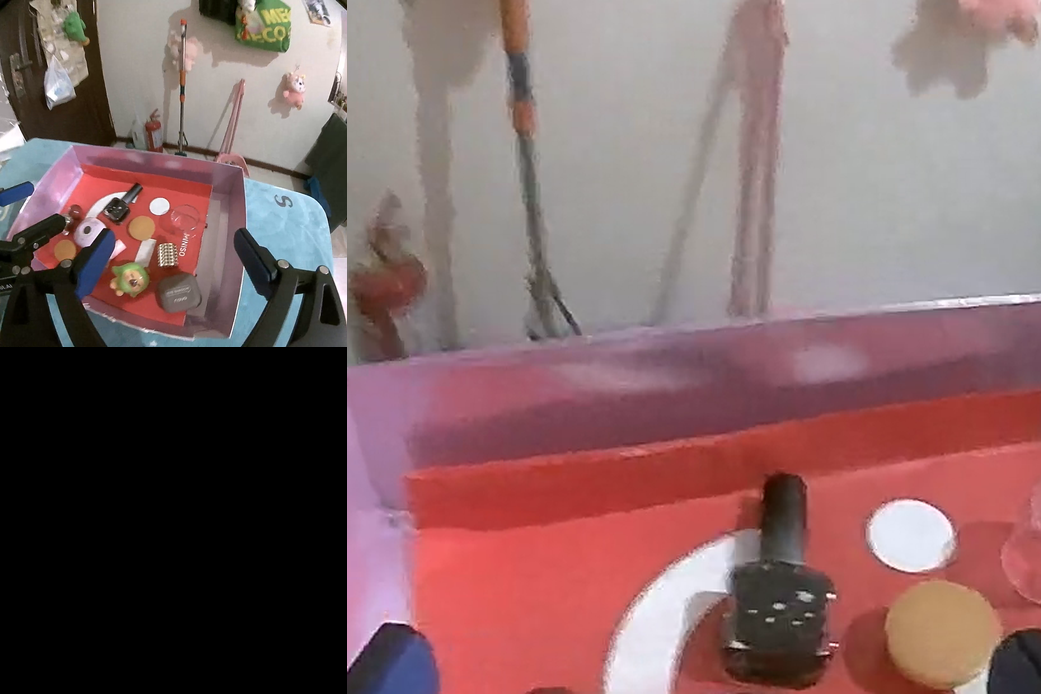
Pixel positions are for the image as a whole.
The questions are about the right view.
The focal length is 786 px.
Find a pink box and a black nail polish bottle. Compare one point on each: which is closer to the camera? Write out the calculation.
Pink box: at (665, 359), depth ~ 26.0 cm
Black nail polish bottle: at (779, 600), depth ~ 23.4 cm
Compare the depths: 23.4 < 26.0
Answer: black nail polish bottle
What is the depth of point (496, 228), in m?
1.235
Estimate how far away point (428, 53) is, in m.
1.016
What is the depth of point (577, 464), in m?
0.264
